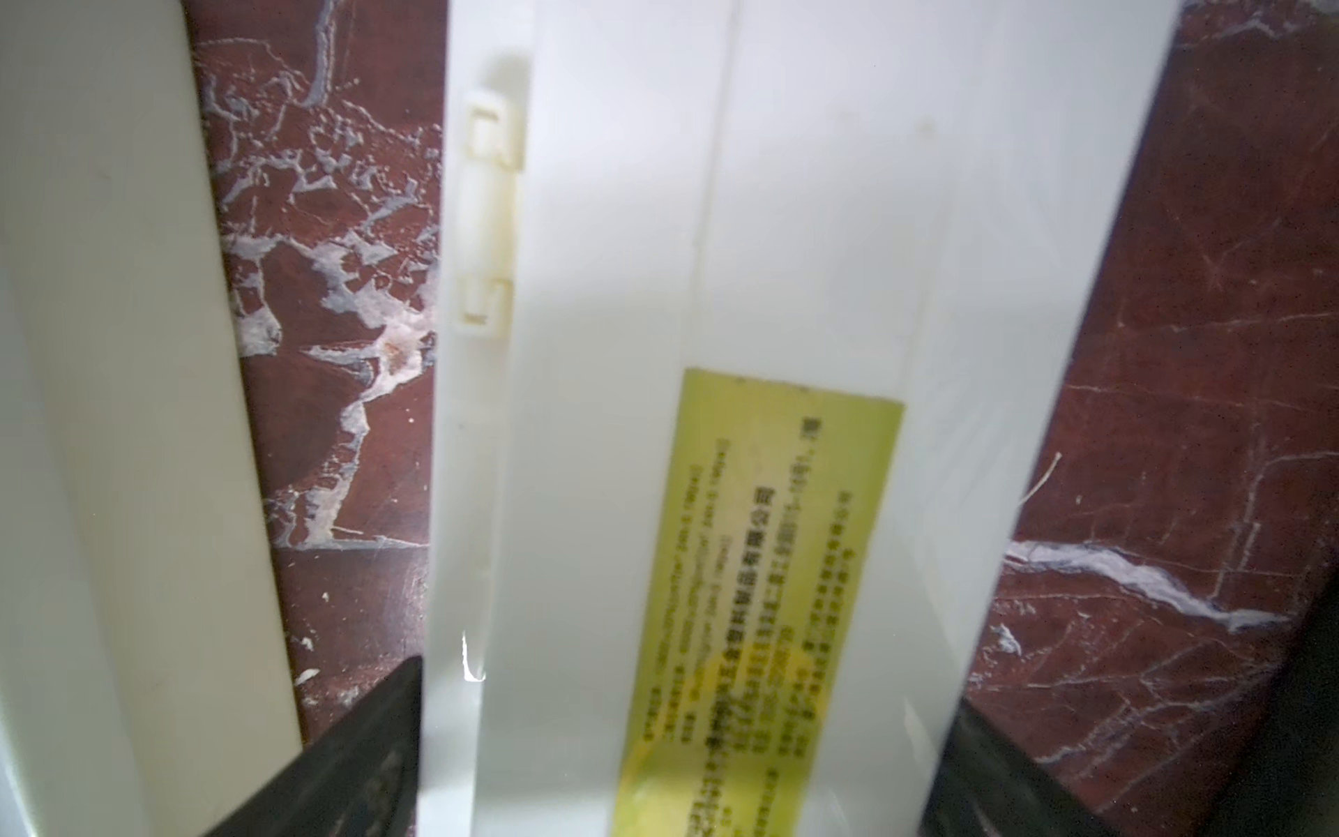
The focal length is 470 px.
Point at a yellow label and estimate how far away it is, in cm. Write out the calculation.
Pixel: (783, 455)
Edges: (647, 600), (844, 634)
Span in the image = sqrt((844 - 647)^2 + (634 - 600)^2) = 200 px
Physical span ≈ 3.0 cm
Distance from the camera = focal length * physical span / span in the image = 470 * 3.0 / 200 = 7.0 cm
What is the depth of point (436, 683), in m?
0.076
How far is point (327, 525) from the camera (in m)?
0.172
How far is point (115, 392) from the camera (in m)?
0.121
